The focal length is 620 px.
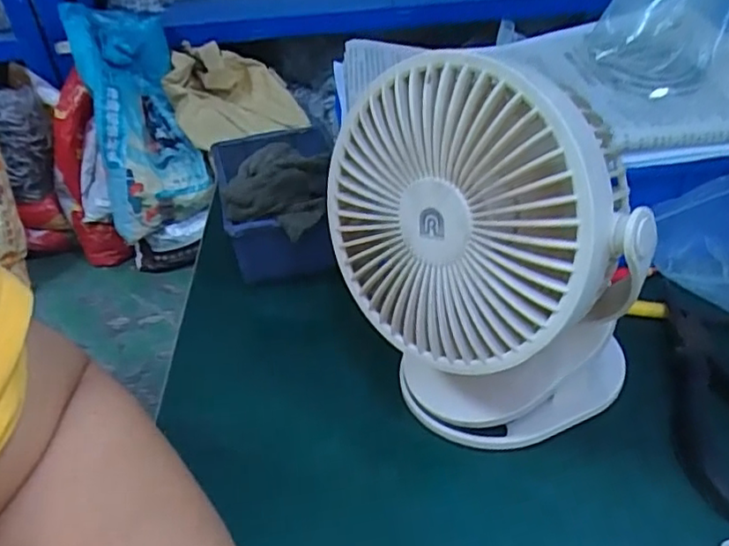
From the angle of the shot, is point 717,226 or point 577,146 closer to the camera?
point 577,146

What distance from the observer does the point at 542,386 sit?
296mm

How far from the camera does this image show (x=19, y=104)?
6.964ft

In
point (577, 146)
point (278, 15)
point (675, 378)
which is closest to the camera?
point (577, 146)

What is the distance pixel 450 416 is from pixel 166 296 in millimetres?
1577

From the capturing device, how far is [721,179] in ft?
1.23

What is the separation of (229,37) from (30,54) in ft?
2.42

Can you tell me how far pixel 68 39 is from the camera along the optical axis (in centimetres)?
222.6

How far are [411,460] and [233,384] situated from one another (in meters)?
0.12

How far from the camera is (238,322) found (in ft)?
1.35

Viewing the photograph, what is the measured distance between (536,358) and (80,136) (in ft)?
6.98

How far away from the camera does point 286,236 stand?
403 millimetres

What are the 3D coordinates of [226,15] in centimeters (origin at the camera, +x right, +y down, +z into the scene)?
(-51.0, -95.0, 228.2)

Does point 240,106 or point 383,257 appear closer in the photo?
point 383,257

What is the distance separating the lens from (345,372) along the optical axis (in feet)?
1.19

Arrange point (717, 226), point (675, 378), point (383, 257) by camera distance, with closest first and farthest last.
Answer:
point (383, 257), point (675, 378), point (717, 226)

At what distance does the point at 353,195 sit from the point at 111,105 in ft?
6.28

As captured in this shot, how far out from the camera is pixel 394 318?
28.8 cm

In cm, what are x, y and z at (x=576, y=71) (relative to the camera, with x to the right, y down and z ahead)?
(15.5, -14.7, 45.3)

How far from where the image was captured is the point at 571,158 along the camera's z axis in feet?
0.71

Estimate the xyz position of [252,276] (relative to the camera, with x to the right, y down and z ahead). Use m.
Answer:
(-0.077, 0.003, 0.425)

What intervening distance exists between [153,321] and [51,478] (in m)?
1.52

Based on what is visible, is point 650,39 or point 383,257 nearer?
point 383,257
